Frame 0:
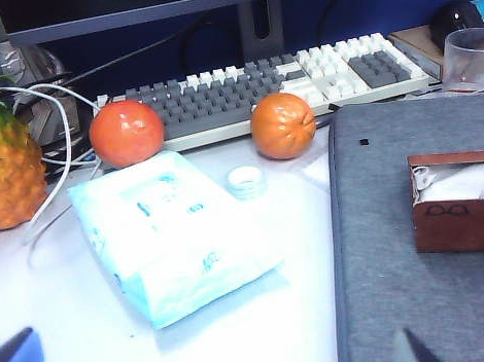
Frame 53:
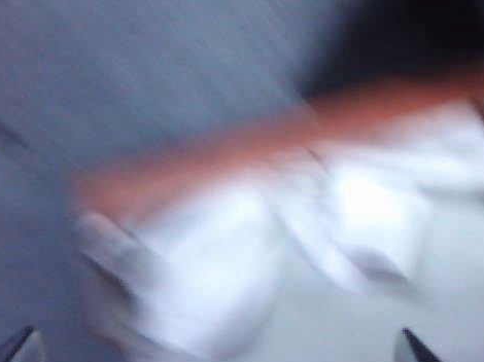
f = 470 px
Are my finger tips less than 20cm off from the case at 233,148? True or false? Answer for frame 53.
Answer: true
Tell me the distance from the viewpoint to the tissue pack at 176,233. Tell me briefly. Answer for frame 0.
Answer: The distance from the camera to the tissue pack at 176,233 is 39.6cm.
